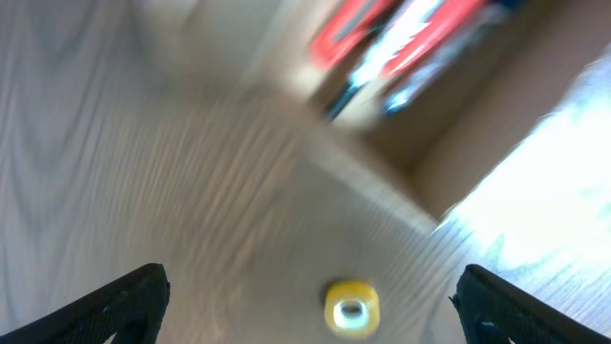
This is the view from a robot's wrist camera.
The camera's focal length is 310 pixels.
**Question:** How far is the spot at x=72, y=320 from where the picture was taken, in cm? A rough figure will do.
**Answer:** approximately 6 centimetres

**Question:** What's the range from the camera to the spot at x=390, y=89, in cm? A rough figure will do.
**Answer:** approximately 26 centimetres

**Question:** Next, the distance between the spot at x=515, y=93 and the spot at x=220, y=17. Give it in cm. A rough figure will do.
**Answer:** approximately 24 centimetres

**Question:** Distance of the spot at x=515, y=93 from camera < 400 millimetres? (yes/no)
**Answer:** yes

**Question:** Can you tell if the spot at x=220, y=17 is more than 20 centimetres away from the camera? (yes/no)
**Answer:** yes

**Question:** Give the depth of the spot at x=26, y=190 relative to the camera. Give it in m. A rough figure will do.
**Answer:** approximately 0.35 metres

